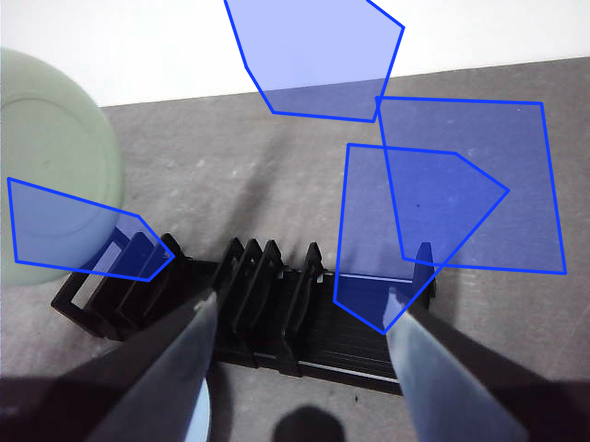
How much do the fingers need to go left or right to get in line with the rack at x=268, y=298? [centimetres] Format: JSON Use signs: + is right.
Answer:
{"right_cm": -3.6}
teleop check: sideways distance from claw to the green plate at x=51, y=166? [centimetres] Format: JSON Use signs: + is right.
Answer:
{"right_cm": -20.9}
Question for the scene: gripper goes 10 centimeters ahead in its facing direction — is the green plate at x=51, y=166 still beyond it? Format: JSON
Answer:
{"answer": true}
